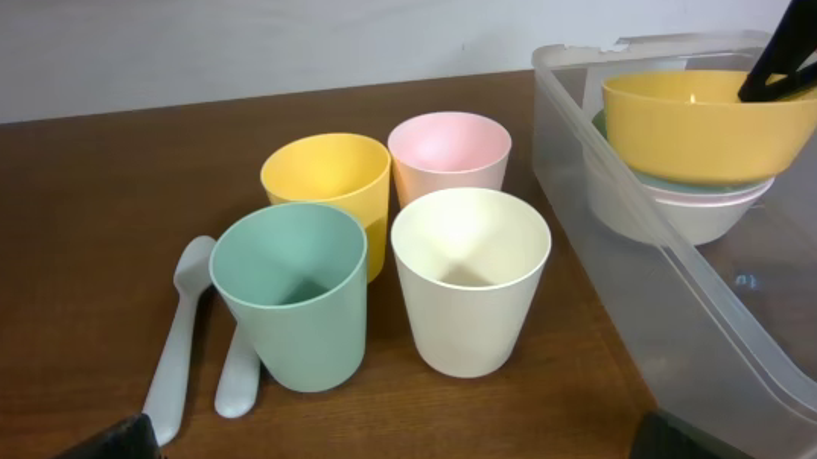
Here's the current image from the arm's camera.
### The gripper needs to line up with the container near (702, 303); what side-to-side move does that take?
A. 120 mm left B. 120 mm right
B. 120 mm right

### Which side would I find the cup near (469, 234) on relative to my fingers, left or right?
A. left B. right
B. right

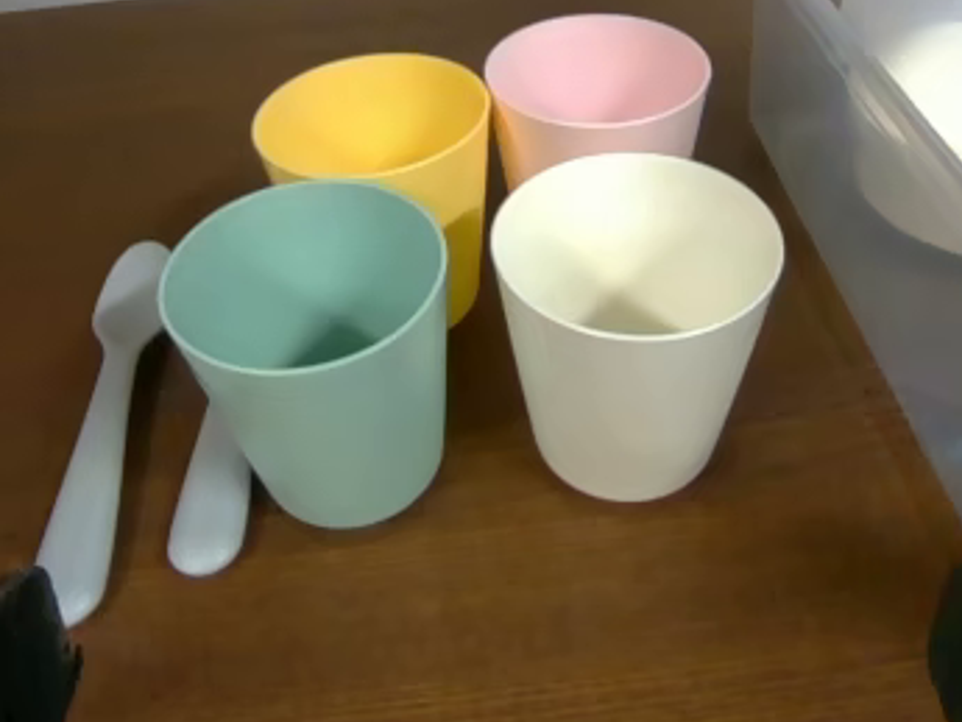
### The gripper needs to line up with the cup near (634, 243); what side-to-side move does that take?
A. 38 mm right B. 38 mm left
A. 38 mm right

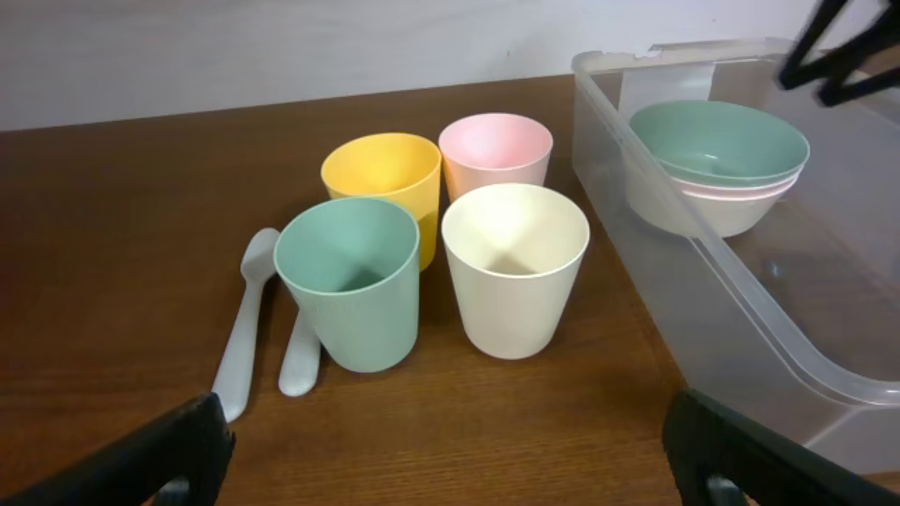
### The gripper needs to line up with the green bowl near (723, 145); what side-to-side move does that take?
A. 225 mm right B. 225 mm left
A. 225 mm right

